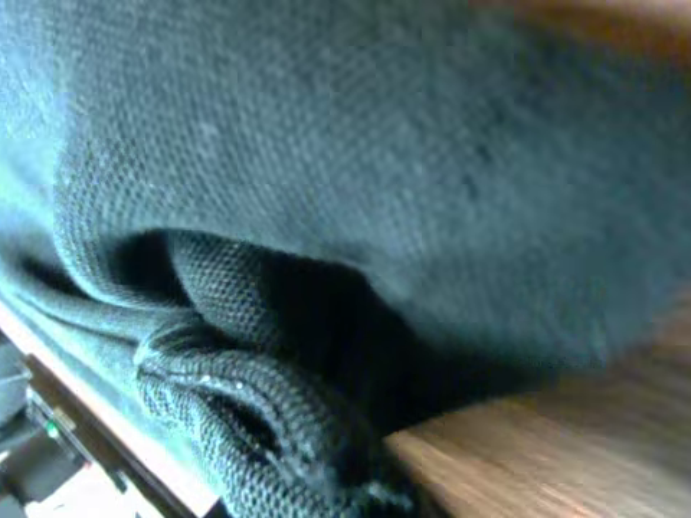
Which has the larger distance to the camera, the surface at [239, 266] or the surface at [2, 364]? surface at [2, 364]
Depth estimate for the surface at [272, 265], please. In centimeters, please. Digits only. 8.6
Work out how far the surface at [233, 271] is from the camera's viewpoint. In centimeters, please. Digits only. 8.6
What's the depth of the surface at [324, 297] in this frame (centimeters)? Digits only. 8.8
